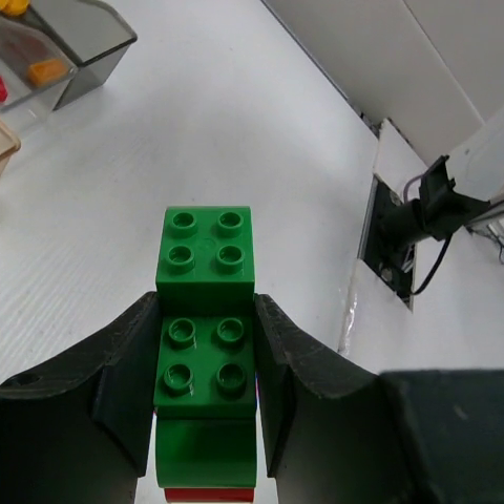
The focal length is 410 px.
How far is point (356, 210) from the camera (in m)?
0.615
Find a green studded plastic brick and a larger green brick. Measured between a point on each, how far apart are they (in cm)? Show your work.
Green studded plastic brick: pixel (206, 261), depth ≈ 13.5 cm
Larger green brick: pixel (202, 454), depth ≈ 12.5 cm
Gap across the image ≈ 5.9 cm
Depth gap = 13.5 − 12.5 = 1.0 cm
Straight-line distance = √(gap across the image² + depth gap²) = √(5.9² + 1.0²) = 6.0 cm
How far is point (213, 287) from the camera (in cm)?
13.1
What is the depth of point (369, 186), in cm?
67.4
